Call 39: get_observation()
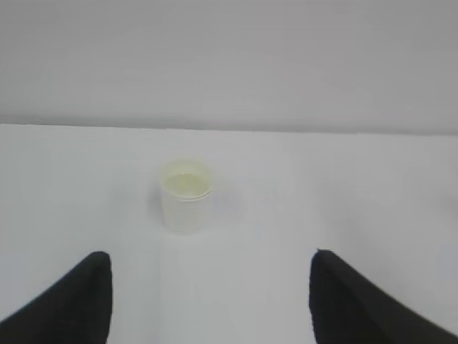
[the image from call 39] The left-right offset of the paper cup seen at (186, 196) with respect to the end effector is 2.6 centimeters left.
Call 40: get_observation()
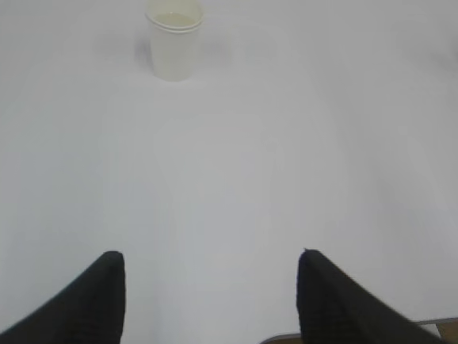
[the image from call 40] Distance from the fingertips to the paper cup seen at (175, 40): 38.9 centimeters.
